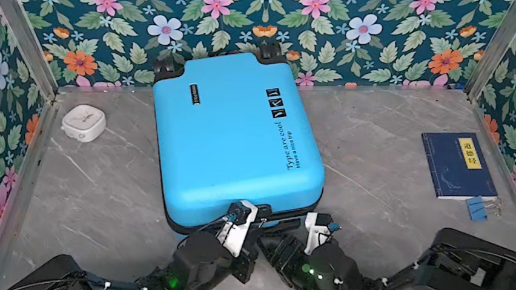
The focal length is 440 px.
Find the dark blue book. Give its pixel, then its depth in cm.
(458, 163), 106.0 cm
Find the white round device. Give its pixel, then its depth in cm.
(82, 123), 110.1 cm
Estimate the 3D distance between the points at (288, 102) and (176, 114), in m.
0.23
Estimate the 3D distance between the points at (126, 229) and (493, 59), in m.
1.01
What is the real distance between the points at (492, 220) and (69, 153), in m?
0.99
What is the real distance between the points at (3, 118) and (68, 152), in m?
0.17
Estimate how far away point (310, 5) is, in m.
1.06
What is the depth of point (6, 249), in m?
0.96
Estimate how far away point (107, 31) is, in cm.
111.1
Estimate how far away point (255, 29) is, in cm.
111.7
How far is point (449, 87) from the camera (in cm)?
124.9
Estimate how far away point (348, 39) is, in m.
1.15
